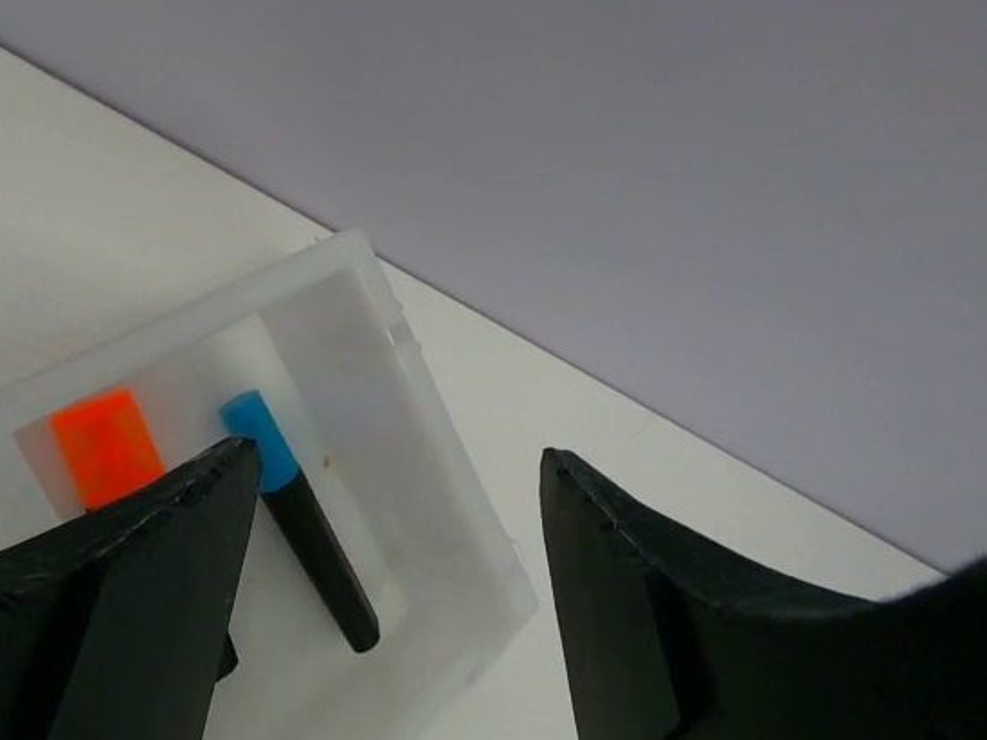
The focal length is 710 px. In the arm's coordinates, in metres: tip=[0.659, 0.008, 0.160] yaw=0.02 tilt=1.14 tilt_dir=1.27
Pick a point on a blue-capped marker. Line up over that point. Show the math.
Blue-capped marker: at (285, 490)
Where the gripper would land: (203, 473)
Offset right in the image ≈ 0.023 m
Offset up in the image ≈ -0.005 m
Image right, in the arm's axes = (cos(yaw), sin(yaw)) = (cos(0.02), sin(0.02)) = (1.000, 0.020)
Image up, in the arm's axes = (-sin(yaw), cos(yaw)) = (-0.020, 1.000)
Move = offset right * image right + offset up * image up = 0.023 * (1.000, 0.020) + (-0.005) * (-0.020, 1.000) = (0.023, -0.005) m
Goal = tip + move = (0.659, 0.008) + (0.023, -0.005) = (0.682, 0.003) m
Distance to move = sqrt(0.023^2 + (-0.005)^2) = 0.024 m
Lined up already (within 0.02 m)? 0.024 >= 0.02, so no
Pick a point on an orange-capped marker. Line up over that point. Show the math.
Orange-capped marker: at (108, 451)
Where the gripper would land: (203, 473)
Offset right in the image ≈ -0.036 m
Offset up in the image ≈ 0.006 m
Image right, in the arm's axes = (cos(yaw), sin(yaw)) = (cos(0.02), sin(0.02)) = (1.000, 0.020)
Image up, in the arm's axes = (-sin(yaw), cos(yaw)) = (-0.020, 1.000)
Move = offset right * image right + offset up * image up = -0.036 * (1.000, 0.020) + 0.006 * (-0.020, 1.000) = (-0.036, 0.005) m
Goal = tip + move = (0.659, 0.008) + (-0.036, 0.005) = (0.623, 0.013) m
Distance to move = sqrt((-0.036)^2 + 0.005^2) = 0.036 m
Lined up already (within 0.02 m)? 0.036 >= 0.02, so no
